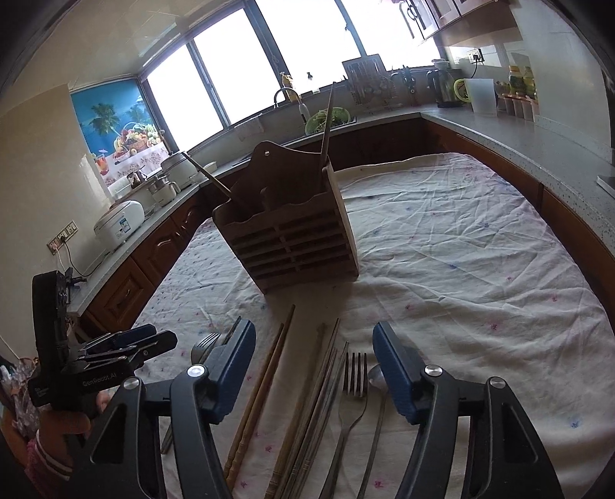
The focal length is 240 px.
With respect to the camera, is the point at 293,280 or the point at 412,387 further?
the point at 293,280

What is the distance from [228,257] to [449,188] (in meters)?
0.457

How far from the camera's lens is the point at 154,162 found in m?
1.710

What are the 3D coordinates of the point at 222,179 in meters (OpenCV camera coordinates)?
(-0.568, -0.532, 1.356)

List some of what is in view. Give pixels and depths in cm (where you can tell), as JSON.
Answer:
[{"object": "fork", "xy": [353, 387], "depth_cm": 18.4}, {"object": "spoon", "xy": [378, 378]}]

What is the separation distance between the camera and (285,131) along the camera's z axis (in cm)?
159.2

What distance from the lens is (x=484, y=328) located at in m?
0.172

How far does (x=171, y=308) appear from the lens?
1.299 feet

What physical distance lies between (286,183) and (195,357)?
10.03 inches

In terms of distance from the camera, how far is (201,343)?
28.0 cm

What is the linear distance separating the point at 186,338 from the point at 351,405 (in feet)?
0.873

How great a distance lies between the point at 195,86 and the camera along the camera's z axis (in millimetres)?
1536

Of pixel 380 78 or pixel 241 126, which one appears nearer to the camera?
pixel 380 78

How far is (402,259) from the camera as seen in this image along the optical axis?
0.286 meters

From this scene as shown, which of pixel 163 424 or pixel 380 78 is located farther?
pixel 380 78

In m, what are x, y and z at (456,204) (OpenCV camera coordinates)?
(0.236, -0.097, 0.327)

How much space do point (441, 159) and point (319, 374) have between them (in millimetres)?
510

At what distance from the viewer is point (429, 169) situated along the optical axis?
0.447m
